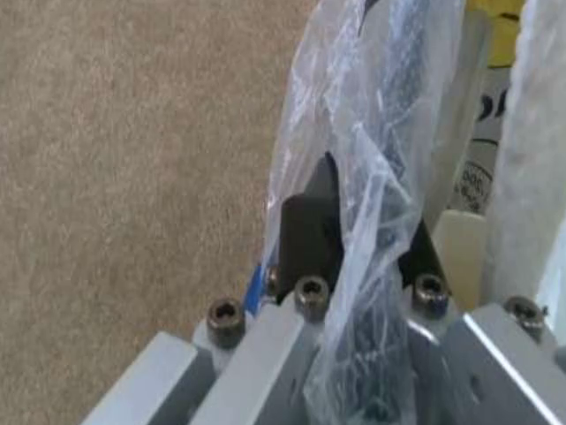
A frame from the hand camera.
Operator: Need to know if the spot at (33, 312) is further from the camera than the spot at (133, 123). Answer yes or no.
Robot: No
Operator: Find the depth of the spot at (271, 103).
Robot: 46.1cm
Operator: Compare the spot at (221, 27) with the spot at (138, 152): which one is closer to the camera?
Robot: The spot at (138, 152)
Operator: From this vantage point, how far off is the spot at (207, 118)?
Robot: 44.0cm
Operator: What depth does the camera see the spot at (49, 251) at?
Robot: 37.3cm
